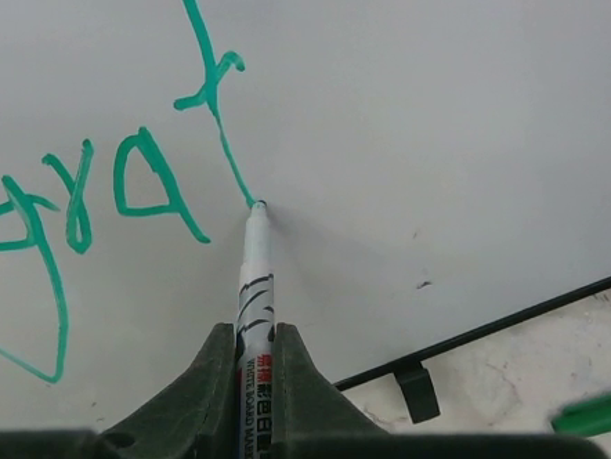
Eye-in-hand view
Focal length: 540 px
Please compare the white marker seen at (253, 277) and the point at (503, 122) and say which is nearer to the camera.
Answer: The white marker seen at (253, 277)
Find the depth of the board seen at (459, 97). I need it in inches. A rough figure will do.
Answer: About 7 in
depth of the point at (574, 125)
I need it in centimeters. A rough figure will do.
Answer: About 18 cm
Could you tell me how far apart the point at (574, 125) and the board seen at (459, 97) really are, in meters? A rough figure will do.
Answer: About 0.04 m
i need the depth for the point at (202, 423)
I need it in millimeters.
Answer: About 81 mm
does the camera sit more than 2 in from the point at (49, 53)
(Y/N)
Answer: Y
